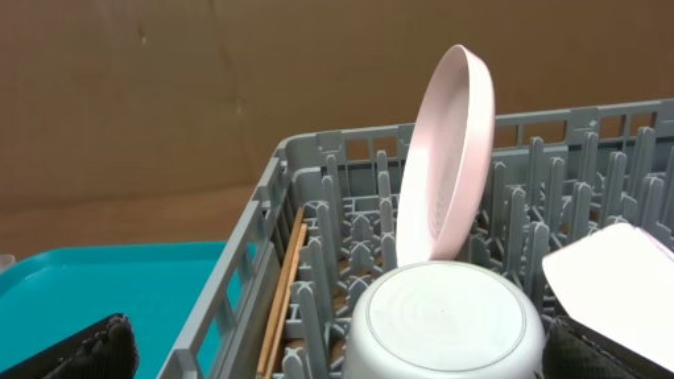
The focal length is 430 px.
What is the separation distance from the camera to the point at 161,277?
1.460ft

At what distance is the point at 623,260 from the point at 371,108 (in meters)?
0.408

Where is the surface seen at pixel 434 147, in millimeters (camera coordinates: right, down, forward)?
(90, -39, 394)

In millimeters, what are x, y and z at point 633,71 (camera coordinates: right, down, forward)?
(389, -154, 553)

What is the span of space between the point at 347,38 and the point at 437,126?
0.217 m

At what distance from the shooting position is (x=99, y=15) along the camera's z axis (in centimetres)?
53.8

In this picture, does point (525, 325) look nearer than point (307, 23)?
Yes

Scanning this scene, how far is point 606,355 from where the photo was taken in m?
0.075

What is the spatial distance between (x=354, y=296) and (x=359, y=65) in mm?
325

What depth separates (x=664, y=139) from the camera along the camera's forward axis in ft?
1.485

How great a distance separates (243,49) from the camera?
55.3 centimetres

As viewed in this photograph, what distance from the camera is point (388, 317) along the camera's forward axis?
0.218m

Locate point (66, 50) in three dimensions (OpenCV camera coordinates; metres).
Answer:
(-0.358, -0.183, 0.559)

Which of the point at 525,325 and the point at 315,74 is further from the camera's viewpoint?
the point at 315,74

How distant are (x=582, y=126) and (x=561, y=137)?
30mm

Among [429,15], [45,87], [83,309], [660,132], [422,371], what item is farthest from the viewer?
[45,87]

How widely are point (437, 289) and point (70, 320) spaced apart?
1.160 ft

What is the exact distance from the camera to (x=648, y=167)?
17.14 inches

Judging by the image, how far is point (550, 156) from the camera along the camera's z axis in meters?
0.464

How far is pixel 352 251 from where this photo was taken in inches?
15.74

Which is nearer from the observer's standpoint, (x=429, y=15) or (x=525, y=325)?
(x=525, y=325)

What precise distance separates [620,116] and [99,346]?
52.6 cm

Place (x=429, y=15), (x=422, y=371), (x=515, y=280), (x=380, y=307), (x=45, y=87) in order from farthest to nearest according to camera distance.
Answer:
1. (x=45, y=87)
2. (x=429, y=15)
3. (x=515, y=280)
4. (x=380, y=307)
5. (x=422, y=371)
